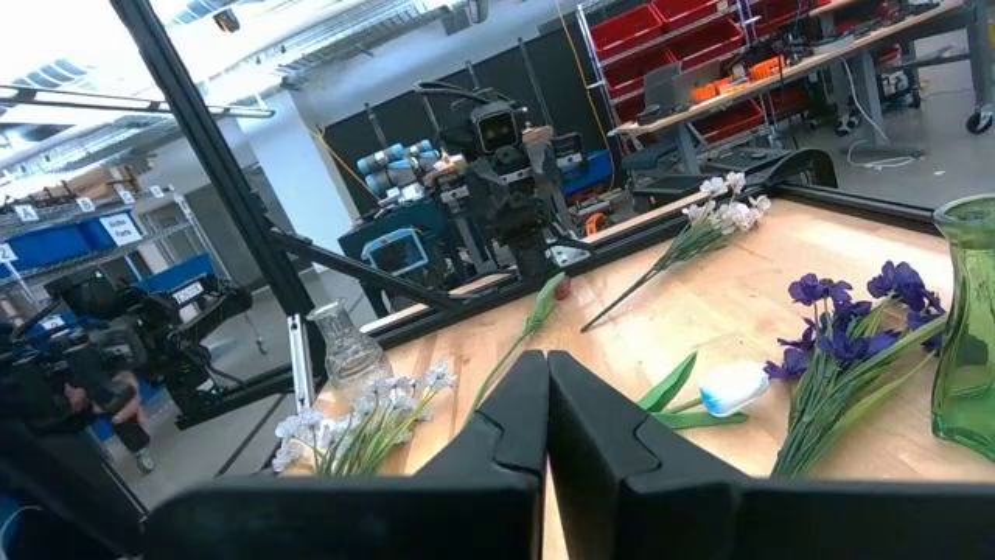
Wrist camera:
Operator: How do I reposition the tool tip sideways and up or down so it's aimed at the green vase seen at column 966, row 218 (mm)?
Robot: right: 208 / up: 2
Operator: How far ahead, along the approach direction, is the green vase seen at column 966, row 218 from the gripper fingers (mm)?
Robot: 132
